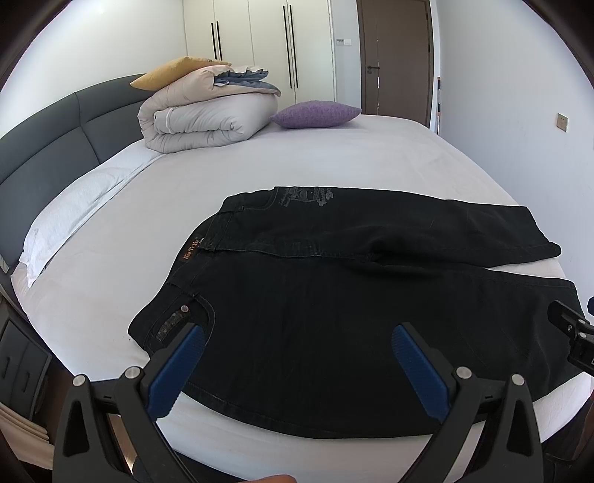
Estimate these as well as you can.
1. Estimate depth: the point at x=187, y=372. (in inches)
3.4
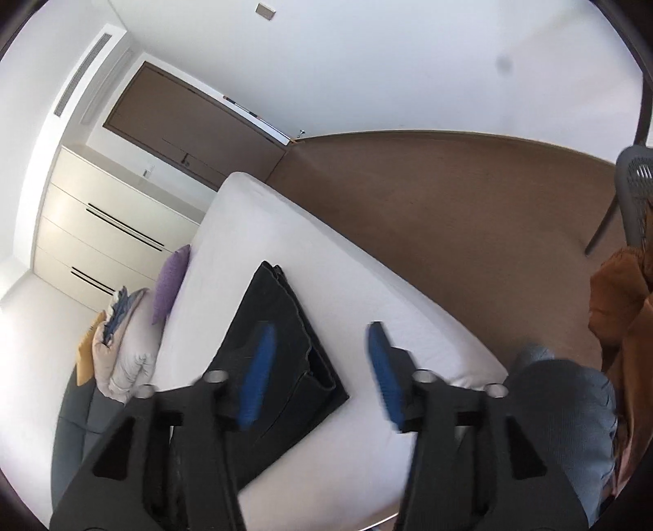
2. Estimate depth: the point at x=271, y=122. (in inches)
99.1
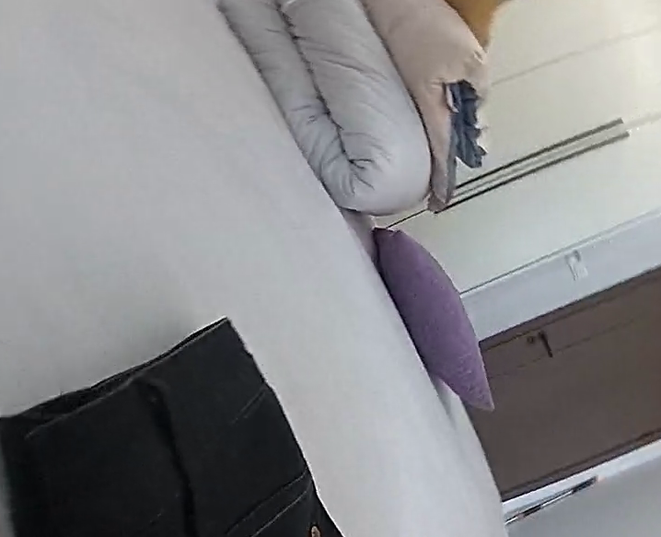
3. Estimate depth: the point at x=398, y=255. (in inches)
45.8
